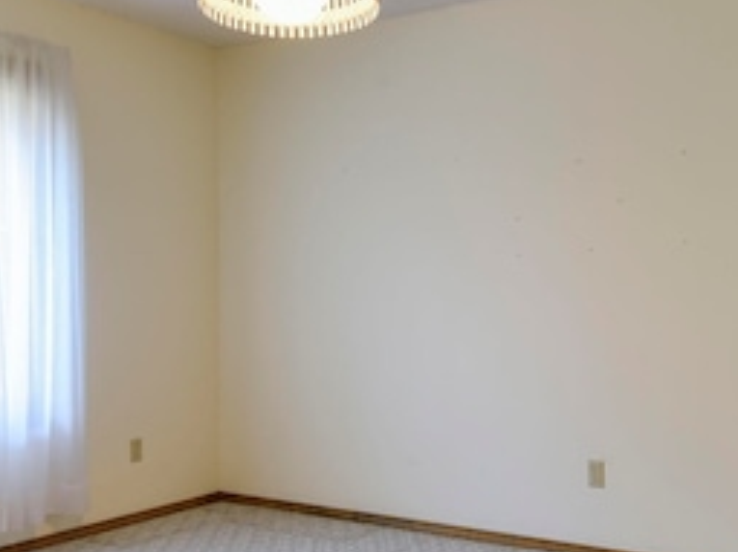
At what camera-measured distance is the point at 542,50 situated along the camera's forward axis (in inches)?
168

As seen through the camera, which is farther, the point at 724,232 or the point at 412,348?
the point at 412,348

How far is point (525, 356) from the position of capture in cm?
427

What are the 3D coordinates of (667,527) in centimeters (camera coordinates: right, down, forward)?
(124, 105, 387)

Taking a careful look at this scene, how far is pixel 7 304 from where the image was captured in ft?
13.4

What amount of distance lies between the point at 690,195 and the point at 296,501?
2540 millimetres

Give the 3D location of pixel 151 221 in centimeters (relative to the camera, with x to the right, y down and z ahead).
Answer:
(-111, -27, 489)

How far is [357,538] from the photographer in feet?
14.3

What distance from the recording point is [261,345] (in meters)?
5.12

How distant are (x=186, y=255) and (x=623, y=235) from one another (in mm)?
2322

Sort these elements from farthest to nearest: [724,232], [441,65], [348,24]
1. [441,65]
2. [724,232]
3. [348,24]

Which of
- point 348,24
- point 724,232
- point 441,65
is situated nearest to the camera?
point 348,24

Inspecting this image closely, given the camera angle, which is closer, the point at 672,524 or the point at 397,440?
the point at 672,524

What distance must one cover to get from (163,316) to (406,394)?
1348 mm

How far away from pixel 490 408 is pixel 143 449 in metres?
1.79

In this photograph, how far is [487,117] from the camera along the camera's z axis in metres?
4.40

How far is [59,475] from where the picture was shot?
4235 millimetres

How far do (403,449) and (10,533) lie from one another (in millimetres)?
1832

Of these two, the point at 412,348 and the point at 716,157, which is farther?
the point at 412,348

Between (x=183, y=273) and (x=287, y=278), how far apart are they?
0.56 m

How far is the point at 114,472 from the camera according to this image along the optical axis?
4.66 meters

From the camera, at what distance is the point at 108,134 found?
15.3 feet

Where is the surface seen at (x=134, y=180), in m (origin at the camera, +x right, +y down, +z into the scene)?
(-1.18, -0.47, 4.80)
